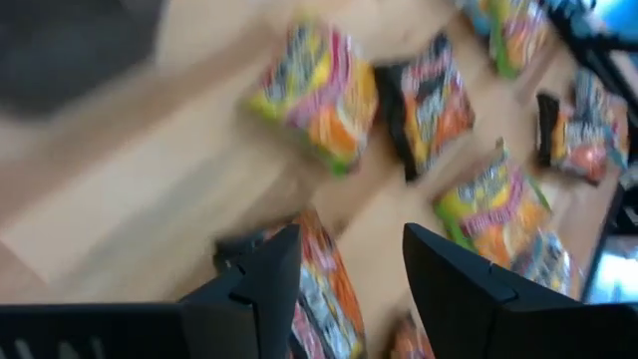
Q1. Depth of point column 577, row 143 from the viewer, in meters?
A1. 0.453 meters

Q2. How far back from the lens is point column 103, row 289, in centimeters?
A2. 21.6 centimeters

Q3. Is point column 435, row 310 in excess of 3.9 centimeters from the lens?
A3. yes

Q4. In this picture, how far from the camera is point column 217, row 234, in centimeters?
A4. 25.6 centimeters

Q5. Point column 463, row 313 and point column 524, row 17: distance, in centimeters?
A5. 51.0 centimeters

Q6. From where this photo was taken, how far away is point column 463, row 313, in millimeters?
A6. 70 millimeters

